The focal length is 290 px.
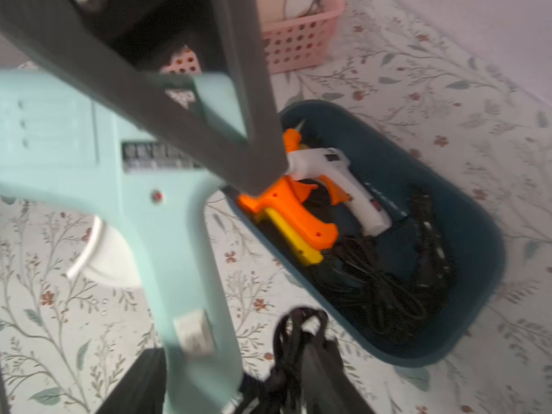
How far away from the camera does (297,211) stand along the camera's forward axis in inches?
11.71

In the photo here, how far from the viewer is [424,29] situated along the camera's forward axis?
1.570 ft

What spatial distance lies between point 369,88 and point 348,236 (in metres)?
0.223

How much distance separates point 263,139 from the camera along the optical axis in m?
0.083

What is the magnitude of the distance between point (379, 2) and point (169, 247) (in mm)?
564

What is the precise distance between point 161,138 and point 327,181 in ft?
0.880

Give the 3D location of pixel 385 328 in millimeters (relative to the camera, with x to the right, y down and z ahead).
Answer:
(102, 109, 298)

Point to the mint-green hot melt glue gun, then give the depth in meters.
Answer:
(48,143), 0.072 meters

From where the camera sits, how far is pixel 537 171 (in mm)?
389

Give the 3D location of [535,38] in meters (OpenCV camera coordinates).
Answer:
(0.335, -0.207, 0.432)

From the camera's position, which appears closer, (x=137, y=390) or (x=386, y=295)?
(x=137, y=390)

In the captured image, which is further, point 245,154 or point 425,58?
point 425,58

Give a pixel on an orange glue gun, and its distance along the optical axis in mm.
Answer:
[298, 214], 297 mm

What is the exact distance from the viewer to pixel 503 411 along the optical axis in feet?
0.959

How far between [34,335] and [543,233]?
1.866 feet

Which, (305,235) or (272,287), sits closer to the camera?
(305,235)

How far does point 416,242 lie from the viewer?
0.346 meters

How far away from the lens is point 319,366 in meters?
0.086

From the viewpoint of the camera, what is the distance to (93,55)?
5.8 centimetres

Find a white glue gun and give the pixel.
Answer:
(338, 174)
